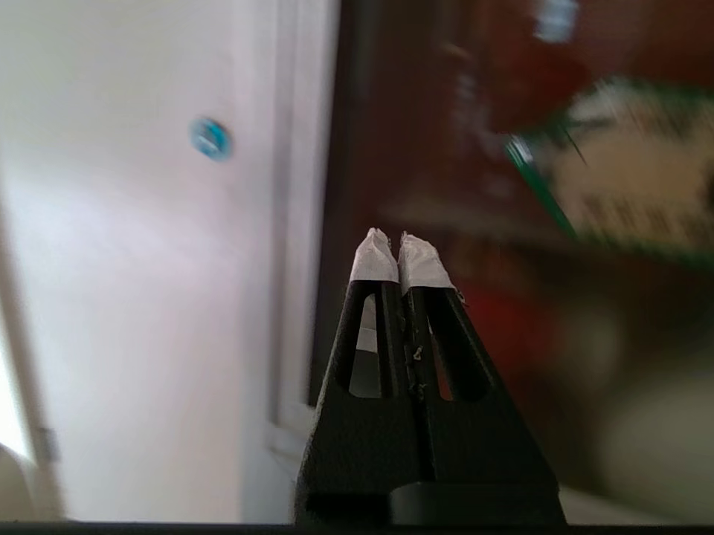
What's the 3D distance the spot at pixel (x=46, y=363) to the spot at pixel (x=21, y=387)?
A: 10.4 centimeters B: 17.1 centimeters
A
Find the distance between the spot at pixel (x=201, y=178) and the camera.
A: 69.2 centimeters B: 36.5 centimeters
A
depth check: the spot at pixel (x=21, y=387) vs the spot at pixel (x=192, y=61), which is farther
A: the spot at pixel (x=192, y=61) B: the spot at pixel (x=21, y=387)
B
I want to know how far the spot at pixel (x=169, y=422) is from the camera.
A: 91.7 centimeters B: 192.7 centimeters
A
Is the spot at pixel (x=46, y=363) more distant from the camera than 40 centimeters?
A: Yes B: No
A
